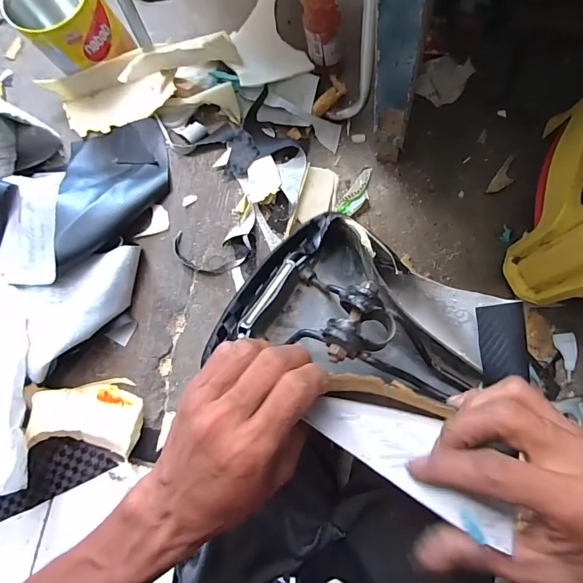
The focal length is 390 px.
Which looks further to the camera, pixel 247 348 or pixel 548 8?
pixel 548 8

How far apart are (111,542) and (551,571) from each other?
257 millimetres

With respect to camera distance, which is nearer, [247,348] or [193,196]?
[247,348]

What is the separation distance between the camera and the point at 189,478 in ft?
0.790

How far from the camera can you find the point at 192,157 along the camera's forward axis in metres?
0.791

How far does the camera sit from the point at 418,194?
0.705 m

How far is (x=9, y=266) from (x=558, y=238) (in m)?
0.892

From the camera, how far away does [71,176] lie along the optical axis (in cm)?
79.2

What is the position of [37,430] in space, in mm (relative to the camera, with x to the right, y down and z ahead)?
(-394, 219, 694)

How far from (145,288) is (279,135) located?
0.382 metres

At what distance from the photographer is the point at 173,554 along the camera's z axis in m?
0.259

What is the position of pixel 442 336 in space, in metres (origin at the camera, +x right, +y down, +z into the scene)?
(0.124, 0.036, 0.305)

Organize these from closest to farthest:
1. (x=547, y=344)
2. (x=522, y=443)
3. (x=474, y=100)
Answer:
1. (x=522, y=443)
2. (x=547, y=344)
3. (x=474, y=100)

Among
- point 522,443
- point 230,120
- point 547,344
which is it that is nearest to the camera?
point 522,443

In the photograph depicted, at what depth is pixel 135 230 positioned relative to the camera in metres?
0.781

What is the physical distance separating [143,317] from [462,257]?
1.926ft

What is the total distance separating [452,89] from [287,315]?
62.3 centimetres

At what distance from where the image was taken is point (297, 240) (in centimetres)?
36.8

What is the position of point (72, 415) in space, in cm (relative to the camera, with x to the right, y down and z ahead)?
(-35.2, 20.2, 71.3)

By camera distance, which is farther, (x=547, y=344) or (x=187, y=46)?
(x=187, y=46)

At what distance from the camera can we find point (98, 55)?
77.1cm

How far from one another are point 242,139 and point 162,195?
187 mm

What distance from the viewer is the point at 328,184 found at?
72.4 cm
